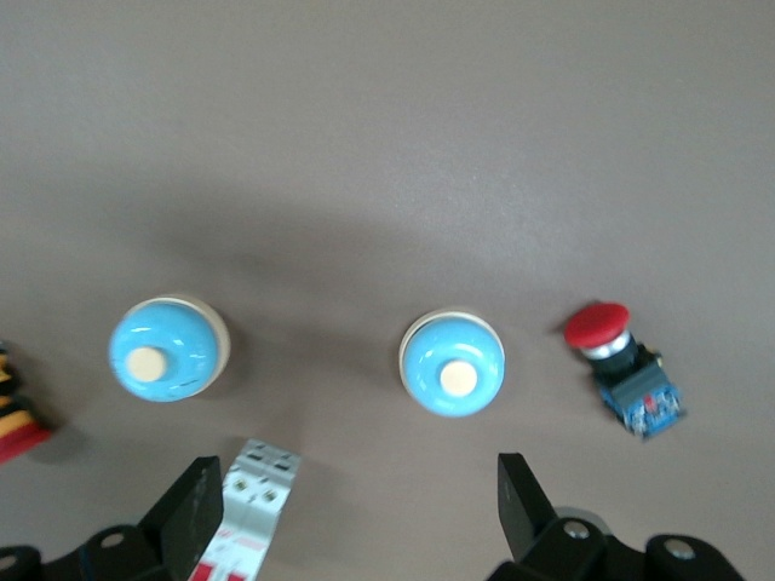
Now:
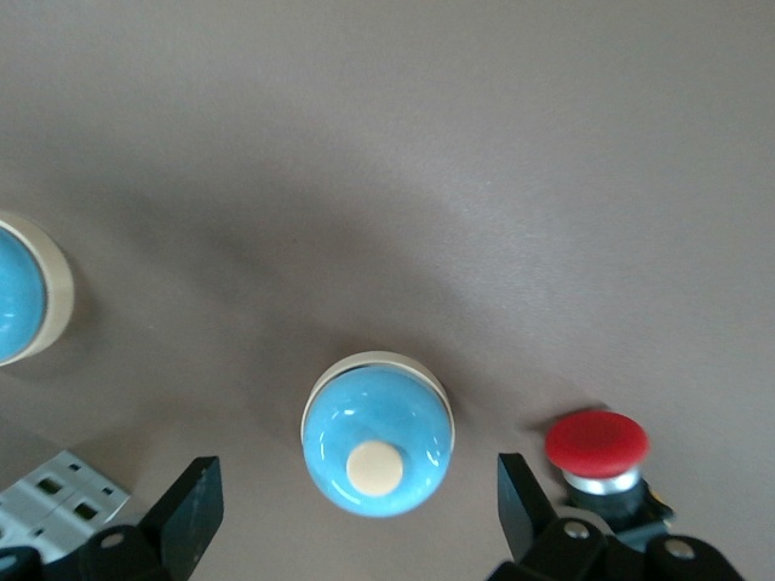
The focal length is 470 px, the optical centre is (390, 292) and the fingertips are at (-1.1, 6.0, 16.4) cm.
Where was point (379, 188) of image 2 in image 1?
[404, 203]
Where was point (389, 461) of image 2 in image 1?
[466, 371]
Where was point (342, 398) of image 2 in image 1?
[423, 345]
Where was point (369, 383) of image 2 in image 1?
[438, 329]
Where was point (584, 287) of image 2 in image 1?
[559, 226]
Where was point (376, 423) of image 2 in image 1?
[450, 352]
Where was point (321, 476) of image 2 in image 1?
[425, 397]
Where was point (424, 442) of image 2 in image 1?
[484, 356]
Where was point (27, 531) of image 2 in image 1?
[257, 481]
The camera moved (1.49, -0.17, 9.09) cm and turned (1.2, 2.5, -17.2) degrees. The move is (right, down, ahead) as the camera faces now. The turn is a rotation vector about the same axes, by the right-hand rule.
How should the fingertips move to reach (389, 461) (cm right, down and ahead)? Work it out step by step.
In image 1: (466, 371)
Lens distortion: small
Without the rotation = (466, 371) rotated by (-1.2, -2.5, 17.2) degrees = (418, 397)
Disparity in y = 397 - 461 = -64 px
Pixels from centre = 397 - 292 = 105 px
Depth = (focal length * move down - pixels from centre * move ahead) / disparity = (470 * (-0.17) - 105 * 9.09) / (-64) = (-79.9 - 954.45) / (-64) = -1034.35 / (-64) = 16.2 cm
Right of the camera = (x - centre x) * depth / focal length = (389 - 390) * 16.2 / 470 = 0.0 cm
Down from the camera = (y - centre y) * depth / focal length = (461 - 292) * 16.2 / 470 = 5.8 cm
From the fingertips = (right, down, depth) - fingertips = (0.0, 5.8, 16.2) - (-1.1, 6.0, 16.4) = (1.1, -0.2, -0.2) cm
Between the fingers? yes
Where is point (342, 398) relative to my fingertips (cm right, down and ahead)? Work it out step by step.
In image 1: (423, 345)
Lens distortion: small
Without the rotation = (423, 345) rotated by (-1.2, -2.5, 17.2) degrees = (384, 359)
Disparity in x = 384 - 342 = 42 px
Pixels from centre = 384 - 390 = -6 px
Depth = (focal length * move right - pixels from centre * move ahead) / disparity = (470 * 1.49 - (-6) * 9.09) / 42 = (700.3 - (-54.54)) / 42 = 754.84 / 42 = 18.0 cm
Right of the camera = (x - centre x) * depth / focal length = (342 - 390) * 18.0 / 470 = -1.8 cm
Down from the camera = (y - centre y) * depth / focal length = (398 - 292) * 18.0 / 470 = 4.1 cm
From the fingertips = (right, down, depth) - fingertips = (-1.8, 4.1, 18.0) - (-1.1, 6.0, 16.4) = (-0.7, -1.9, 1.6) cm
Between the fingers? no
